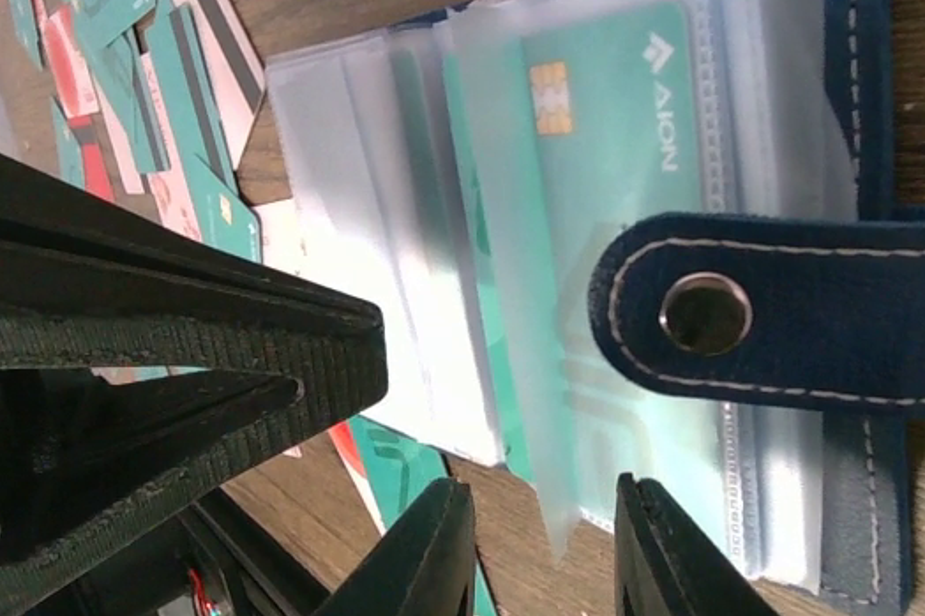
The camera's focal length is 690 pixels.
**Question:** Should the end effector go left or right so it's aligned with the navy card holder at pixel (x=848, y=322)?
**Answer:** Right, as far as I can tell.

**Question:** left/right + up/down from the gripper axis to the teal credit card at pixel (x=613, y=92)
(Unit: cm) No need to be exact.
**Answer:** Translate 1cm right and 5cm up.

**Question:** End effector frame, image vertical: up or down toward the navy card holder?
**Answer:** Shift up, then it points at the navy card holder.

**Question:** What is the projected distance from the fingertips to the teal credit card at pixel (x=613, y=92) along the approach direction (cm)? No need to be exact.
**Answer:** Still 3cm.

